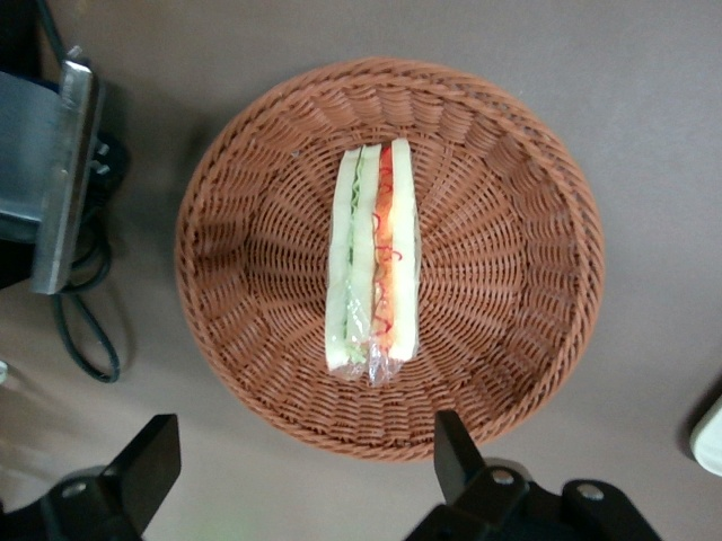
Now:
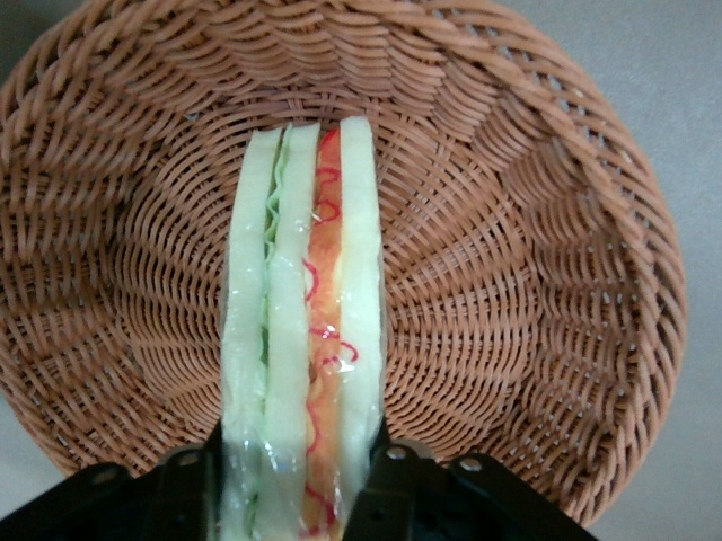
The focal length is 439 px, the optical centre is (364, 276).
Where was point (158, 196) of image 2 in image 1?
[277, 205]
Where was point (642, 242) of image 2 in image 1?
[564, 181]
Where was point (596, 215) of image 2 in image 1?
[538, 171]
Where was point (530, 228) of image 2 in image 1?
[508, 188]
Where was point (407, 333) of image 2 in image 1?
[443, 268]
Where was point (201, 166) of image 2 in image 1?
[303, 182]
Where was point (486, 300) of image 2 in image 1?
[489, 238]
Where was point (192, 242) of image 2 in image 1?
[301, 231]
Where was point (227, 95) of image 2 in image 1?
[316, 138]
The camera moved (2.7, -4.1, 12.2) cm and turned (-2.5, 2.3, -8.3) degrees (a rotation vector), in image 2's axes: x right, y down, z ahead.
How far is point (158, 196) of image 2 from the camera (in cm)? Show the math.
Match in image 1: (277, 205)
Lens distortion: small
With the camera's turn undone = (277, 205) rotated by (2.5, -2.3, 8.3) degrees = (271, 171)
Disparity in x = 271 - 158 = 113 px
Pixels from centre = 271 - 364 = -93 px
Depth = (focal length * move right - pixels from centre * move ahead) / disparity = (439 * 2.7 - (-93) * 12.2) / 113 = (1185.3 - (-1134.6)) / 113 = 2319.9 / 113 = 20.5 cm
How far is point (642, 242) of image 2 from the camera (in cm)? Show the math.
Match in image 1: (564, 181)
Lens distortion: small
With the camera's turn undone = (564, 181) rotated by (2.5, -2.3, 8.3) degrees = (558, 191)
Disparity in x = 558 - 642 = -84 px
Pixels from centre = 558 - 364 = 194 px
Depth = (focal length * move right - pixels from centre * move ahead) / disparity = (439 * 2.7 - 194 * 12.2) / (-84) = (1185.3 - 2366.8) / (-84) = -1181.5 / (-84) = 14.1 cm
